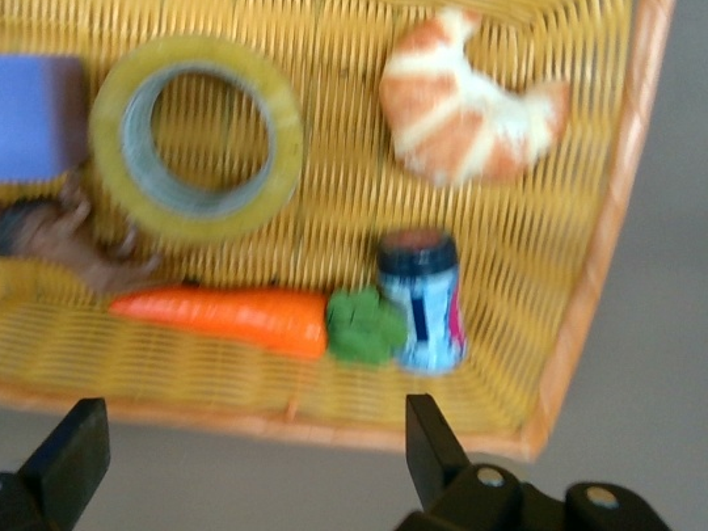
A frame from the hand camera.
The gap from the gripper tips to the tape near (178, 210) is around 14.6 cm.
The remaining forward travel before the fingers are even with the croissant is 10.6 cm.
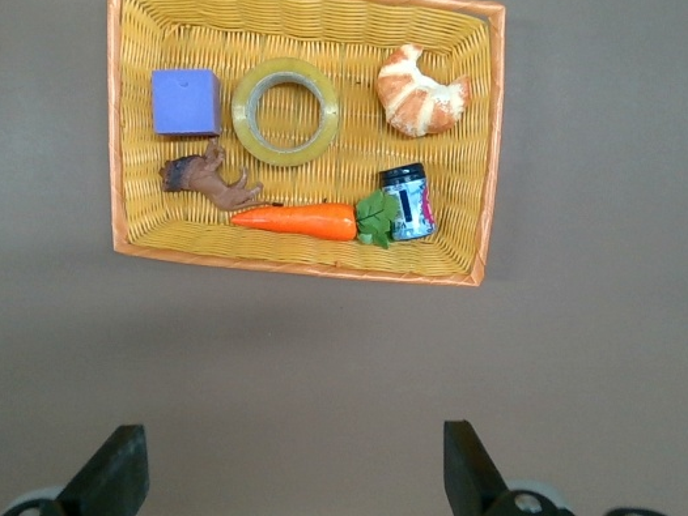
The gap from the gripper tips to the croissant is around 42.6 cm.
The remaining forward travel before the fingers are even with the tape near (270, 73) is 38.4 cm.
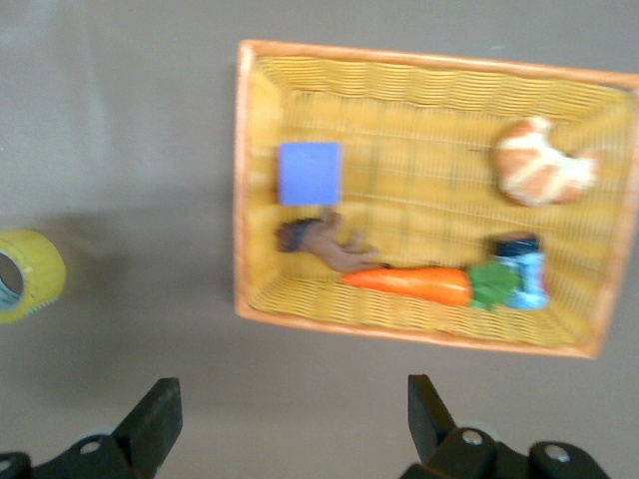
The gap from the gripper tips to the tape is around 43.4 cm.
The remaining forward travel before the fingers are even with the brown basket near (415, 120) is 28.9 cm.
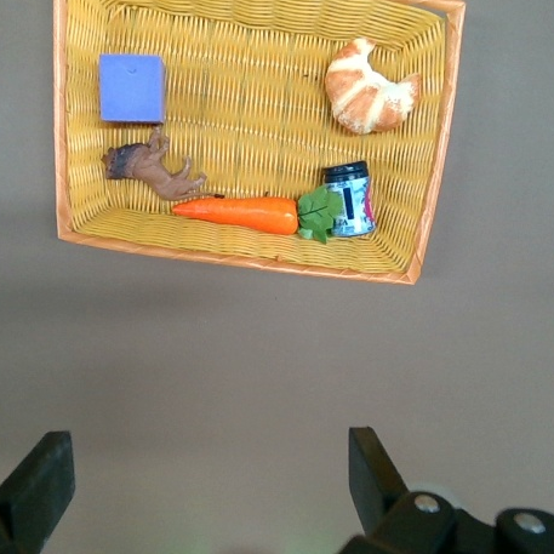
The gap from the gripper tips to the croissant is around 41.2 cm.
